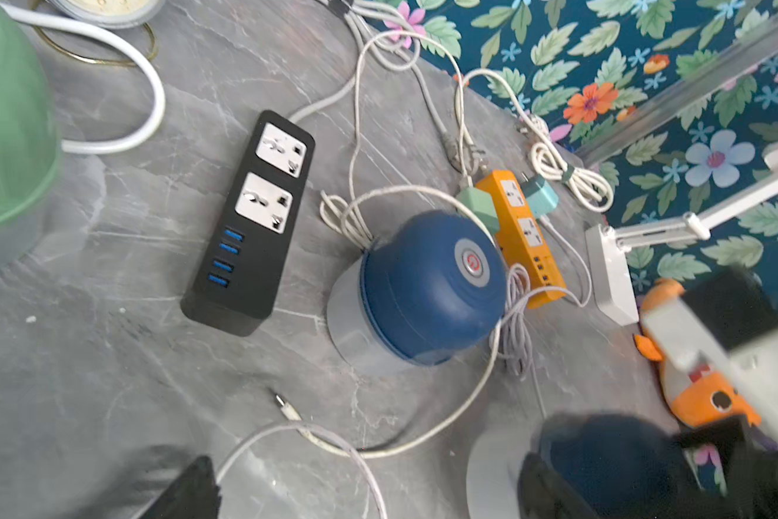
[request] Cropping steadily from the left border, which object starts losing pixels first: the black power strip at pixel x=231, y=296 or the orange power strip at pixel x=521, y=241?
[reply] The black power strip.
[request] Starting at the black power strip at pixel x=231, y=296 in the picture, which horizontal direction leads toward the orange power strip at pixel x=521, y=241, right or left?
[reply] Right.
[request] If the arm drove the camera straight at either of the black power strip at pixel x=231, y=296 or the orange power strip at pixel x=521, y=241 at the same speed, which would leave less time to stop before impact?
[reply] The black power strip.
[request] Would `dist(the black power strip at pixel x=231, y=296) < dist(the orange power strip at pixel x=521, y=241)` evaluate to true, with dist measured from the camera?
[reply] Yes.
